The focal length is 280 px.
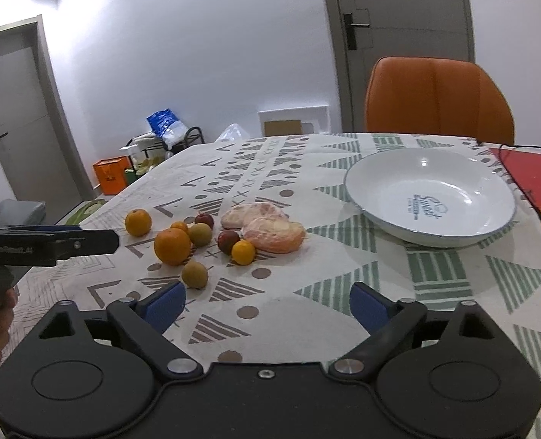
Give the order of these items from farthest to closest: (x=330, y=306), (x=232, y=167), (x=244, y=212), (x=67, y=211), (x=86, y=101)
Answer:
(x=67, y=211)
(x=86, y=101)
(x=232, y=167)
(x=244, y=212)
(x=330, y=306)

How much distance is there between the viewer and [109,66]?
184.8cm

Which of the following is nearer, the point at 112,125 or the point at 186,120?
the point at 186,120

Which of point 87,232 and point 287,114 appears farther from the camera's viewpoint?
point 287,114

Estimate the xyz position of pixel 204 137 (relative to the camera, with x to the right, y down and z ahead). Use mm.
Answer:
(-492, -610, 2021)

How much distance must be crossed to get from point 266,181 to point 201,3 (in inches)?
69.82

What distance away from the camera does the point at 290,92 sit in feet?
5.50

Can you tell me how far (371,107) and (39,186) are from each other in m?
2.71

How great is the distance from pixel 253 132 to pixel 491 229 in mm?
1824

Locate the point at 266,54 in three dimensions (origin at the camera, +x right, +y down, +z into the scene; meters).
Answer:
(-0.022, -1.034, 1.572)

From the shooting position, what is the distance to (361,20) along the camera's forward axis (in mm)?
1287

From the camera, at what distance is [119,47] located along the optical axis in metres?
1.73

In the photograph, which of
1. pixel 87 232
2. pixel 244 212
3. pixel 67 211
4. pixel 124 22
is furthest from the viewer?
pixel 67 211

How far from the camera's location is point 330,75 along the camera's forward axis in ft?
5.06

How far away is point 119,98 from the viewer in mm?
2002

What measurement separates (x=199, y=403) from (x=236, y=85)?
6.375 ft

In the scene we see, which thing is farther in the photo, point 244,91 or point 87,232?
point 244,91

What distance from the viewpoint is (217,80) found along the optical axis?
68.98 inches

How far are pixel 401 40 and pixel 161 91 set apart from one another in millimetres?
1709

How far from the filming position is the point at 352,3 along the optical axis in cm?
123.9

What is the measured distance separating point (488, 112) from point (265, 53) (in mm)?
1384

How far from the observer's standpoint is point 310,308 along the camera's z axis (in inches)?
8.74

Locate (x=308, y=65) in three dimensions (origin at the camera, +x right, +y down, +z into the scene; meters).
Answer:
(0.234, -0.937, 1.545)
